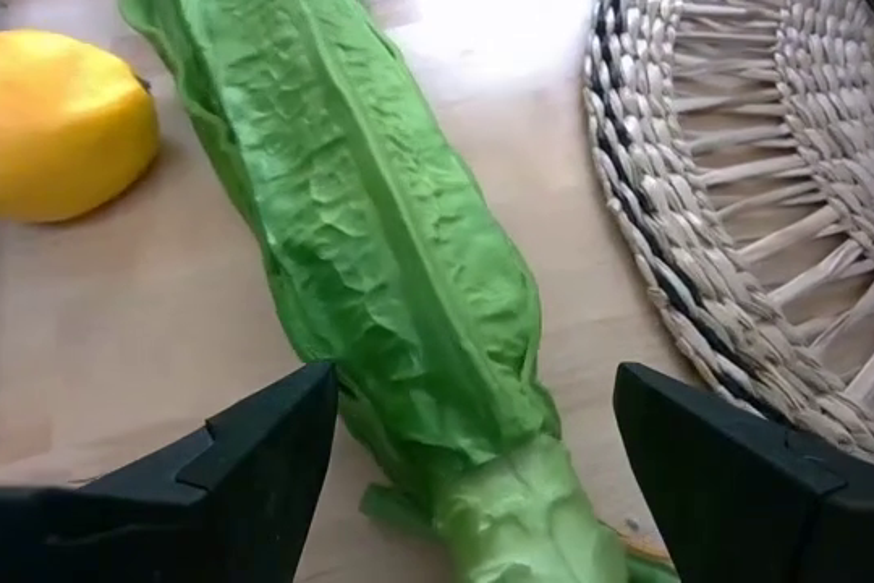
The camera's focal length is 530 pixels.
Would a 4 cm advance of the TCP along its approach vector fall short of the lemon?
yes
What translation, sideways and vertical only, points the jaws at the leafy green lettuce?
left 2.1 cm, up 1.6 cm
Lining up with the lemon — what's the left/right and up/down move for the gripper?
left 12.6 cm, up 5.2 cm
